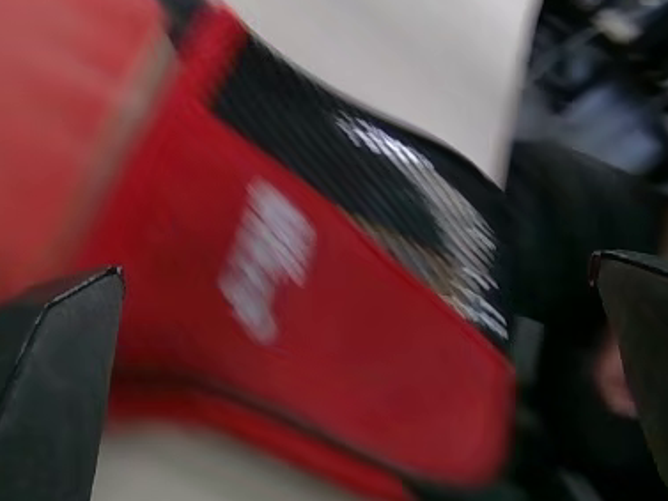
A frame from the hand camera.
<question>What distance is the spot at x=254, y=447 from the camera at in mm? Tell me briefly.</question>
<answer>About 152 mm.</answer>
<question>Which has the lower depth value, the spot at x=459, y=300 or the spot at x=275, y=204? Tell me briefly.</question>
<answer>It looks like the spot at x=275, y=204 is nearer.</answer>
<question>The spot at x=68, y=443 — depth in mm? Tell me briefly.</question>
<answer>About 79 mm from the camera.</answer>
